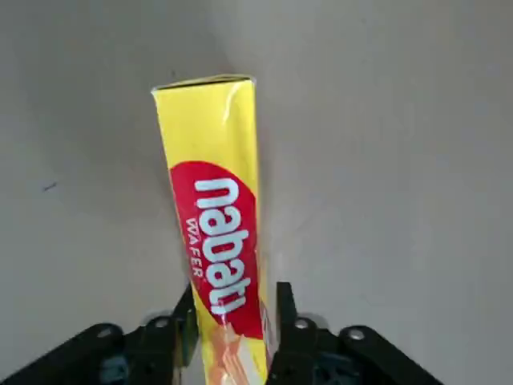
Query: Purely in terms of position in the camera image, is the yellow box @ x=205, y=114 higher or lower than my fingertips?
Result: Higher.
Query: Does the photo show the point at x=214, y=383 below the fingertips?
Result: Yes.
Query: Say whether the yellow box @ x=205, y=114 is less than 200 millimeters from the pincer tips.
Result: Yes.
